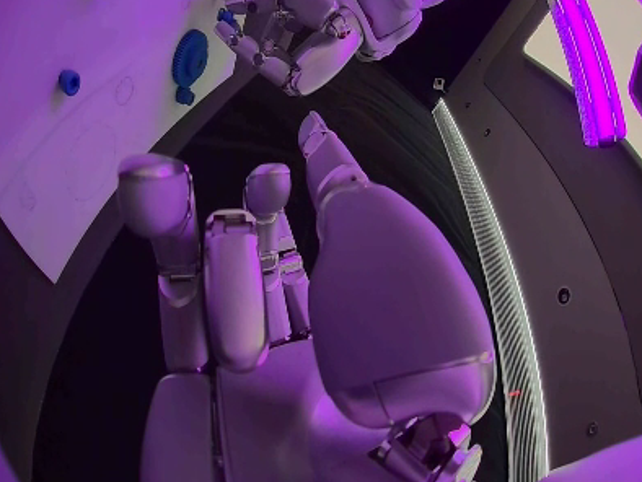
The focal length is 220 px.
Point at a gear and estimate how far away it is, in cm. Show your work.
Location: (189, 61)
Edge pixels: (186, 87), (194, 29)
Apparent size = sqrt((194 - 186)^2 + (87 - 29)^2) = 59 px
True size: about 6.0 cm
Distance = focal length * true size / apparent size = 220 * 6.0 / 59 = 22.4 cm
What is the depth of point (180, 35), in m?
0.186
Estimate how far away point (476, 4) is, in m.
2.223
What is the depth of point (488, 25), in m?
2.339
